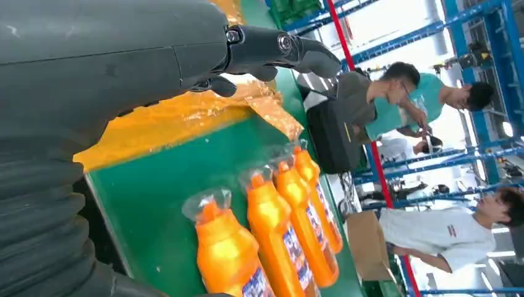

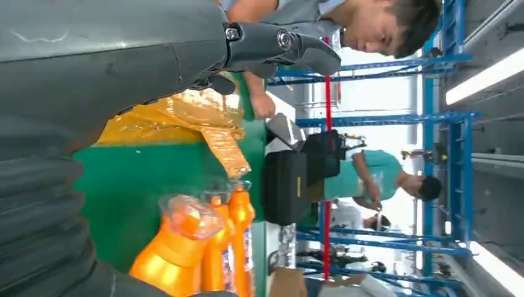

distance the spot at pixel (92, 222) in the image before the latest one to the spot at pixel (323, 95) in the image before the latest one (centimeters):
65
